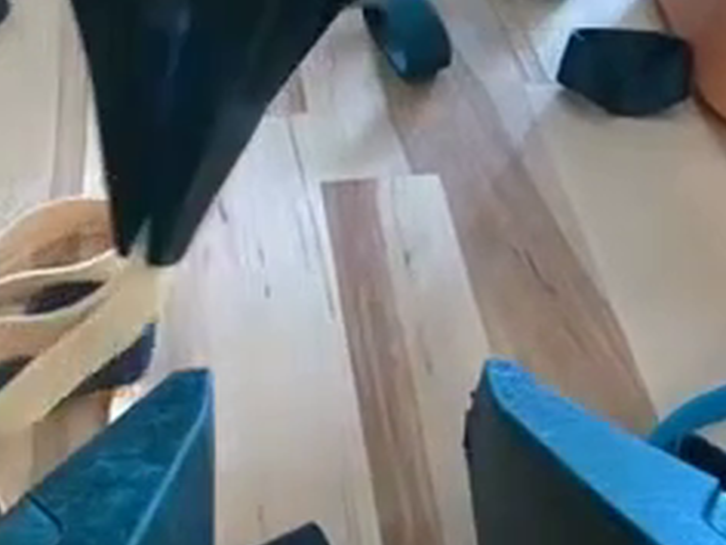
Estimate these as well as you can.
<question>Is the spot at pixel <515, 124> or is the spot at pixel <164, 149> the farther one from the camera? Reply in plain English.</question>
<answer>In terms of distance to the camera, between the spot at pixel <515, 124> and the spot at pixel <164, 149> the larger belongs to the spot at pixel <515, 124>.</answer>
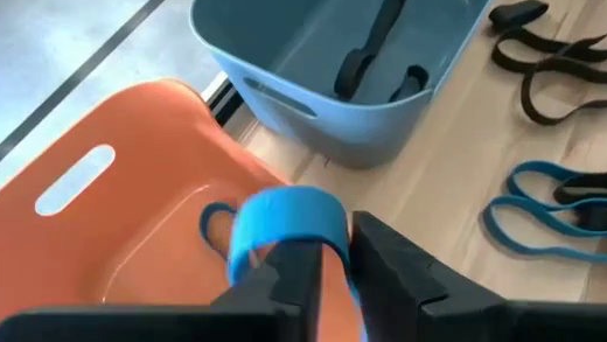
<question>Is the orange basket at <105, 225> or is the spot at pixel <97, 111> the farther one from the camera? Reply in plain English.</question>
<answer>In terms of distance to the camera, between the orange basket at <105, 225> and the spot at pixel <97, 111> the larger belongs to the orange basket at <105, 225>.</answer>
